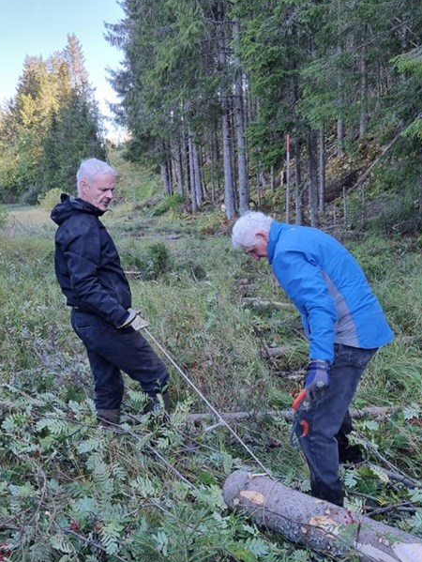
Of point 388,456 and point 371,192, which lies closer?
point 388,456

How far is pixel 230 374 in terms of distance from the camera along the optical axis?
417 cm

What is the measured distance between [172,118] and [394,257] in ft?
42.1

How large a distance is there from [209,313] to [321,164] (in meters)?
11.0

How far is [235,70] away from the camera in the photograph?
47.2ft

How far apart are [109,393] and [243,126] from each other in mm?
13778

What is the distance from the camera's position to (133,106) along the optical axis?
22821mm

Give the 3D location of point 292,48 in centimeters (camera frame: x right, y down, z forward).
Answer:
(189, -540, 1077)

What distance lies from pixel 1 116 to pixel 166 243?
62.4 m

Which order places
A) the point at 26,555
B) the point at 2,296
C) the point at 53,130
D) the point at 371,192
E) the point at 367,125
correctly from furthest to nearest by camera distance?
the point at 53,130
the point at 371,192
the point at 367,125
the point at 2,296
the point at 26,555

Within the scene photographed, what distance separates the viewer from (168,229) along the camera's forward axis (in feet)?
57.1

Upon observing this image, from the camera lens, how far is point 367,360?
2.62 metres

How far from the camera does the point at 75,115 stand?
33265 millimetres

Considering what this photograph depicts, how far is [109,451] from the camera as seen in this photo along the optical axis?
3041mm

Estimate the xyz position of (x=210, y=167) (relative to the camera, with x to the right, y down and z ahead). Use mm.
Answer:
(-15, -6206, 25204)

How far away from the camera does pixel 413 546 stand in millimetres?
2043

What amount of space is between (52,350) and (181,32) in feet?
41.7

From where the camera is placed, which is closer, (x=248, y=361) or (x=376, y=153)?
(x=248, y=361)

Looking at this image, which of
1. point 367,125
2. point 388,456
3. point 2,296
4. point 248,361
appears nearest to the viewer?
point 388,456

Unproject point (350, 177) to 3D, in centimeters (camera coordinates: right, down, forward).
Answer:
(506, -373, 1650)

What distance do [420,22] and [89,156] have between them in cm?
2614

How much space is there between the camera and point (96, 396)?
351cm

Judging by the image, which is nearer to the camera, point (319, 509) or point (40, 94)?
point (319, 509)
